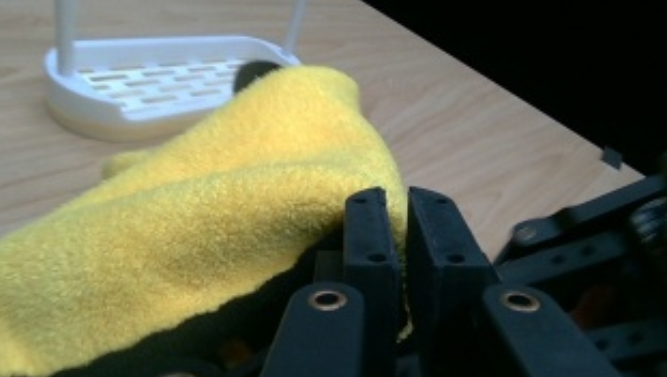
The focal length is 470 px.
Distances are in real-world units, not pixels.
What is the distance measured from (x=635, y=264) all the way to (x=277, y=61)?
27.5cm

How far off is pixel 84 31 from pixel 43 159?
151 mm

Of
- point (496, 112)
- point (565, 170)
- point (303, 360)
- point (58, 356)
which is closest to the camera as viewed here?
point (303, 360)

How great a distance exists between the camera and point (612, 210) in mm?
156

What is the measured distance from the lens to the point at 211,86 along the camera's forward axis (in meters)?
0.308

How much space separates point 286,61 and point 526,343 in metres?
0.315

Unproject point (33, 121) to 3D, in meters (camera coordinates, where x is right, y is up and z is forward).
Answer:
(-0.156, 0.035, 0.248)

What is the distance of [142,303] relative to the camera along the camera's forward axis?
0.110 meters

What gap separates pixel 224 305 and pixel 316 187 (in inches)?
1.48

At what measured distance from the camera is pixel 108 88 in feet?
0.882

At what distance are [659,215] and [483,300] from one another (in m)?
0.113

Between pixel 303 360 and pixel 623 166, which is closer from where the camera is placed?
pixel 303 360

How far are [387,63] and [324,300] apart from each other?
0.445 metres

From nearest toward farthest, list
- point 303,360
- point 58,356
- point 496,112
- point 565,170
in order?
point 303,360
point 58,356
point 565,170
point 496,112

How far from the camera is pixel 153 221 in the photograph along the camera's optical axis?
0.350 feet

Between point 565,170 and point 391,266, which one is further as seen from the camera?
point 565,170

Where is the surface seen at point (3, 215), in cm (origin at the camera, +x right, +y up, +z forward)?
(-13.7, -1.1, 19.7)

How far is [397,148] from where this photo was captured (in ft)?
1.151

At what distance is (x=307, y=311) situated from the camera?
6.7 centimetres

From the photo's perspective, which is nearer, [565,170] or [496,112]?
[565,170]

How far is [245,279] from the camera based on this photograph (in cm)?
11.8

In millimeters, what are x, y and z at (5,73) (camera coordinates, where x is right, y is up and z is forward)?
(-186, 65, 271)

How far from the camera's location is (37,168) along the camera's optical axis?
0.732 ft
